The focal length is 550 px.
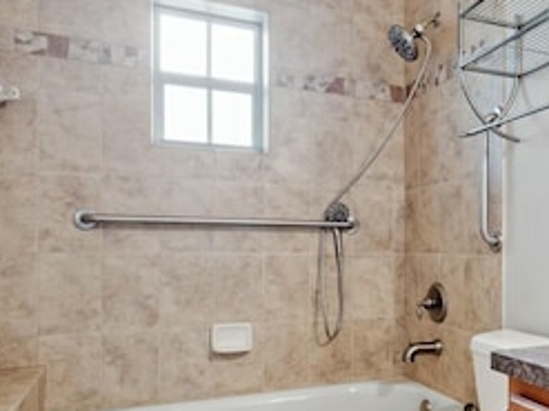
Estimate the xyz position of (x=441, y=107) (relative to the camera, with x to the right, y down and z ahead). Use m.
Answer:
(0.76, -0.44, 2.38)

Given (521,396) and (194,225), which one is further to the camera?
(194,225)

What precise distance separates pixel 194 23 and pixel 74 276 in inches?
48.4

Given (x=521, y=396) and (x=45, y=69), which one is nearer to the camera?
(x=521, y=396)

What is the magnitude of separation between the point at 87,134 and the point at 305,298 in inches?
44.7

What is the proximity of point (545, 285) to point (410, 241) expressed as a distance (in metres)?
1.07

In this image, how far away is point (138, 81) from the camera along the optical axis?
2587 millimetres

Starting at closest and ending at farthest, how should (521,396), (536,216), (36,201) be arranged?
(521,396) → (536,216) → (36,201)

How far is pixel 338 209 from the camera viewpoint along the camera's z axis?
8.75ft

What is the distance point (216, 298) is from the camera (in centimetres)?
258

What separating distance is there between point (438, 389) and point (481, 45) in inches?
58.7

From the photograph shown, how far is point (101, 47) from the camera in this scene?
2559 millimetres

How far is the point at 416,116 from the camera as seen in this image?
8.62 feet

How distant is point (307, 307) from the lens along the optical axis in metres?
2.64

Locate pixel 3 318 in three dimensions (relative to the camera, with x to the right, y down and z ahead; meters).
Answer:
(-0.96, 0.44, 2.44)

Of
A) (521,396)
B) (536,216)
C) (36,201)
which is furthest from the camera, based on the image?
(36,201)

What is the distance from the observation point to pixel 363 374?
2656 millimetres

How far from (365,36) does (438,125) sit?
66cm

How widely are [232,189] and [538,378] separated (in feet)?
6.18

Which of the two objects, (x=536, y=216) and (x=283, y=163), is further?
(x=283, y=163)

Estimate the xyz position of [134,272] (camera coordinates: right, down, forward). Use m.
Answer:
(-0.53, 0.29, 2.53)

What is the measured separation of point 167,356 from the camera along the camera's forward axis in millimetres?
2518

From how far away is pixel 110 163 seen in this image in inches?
100
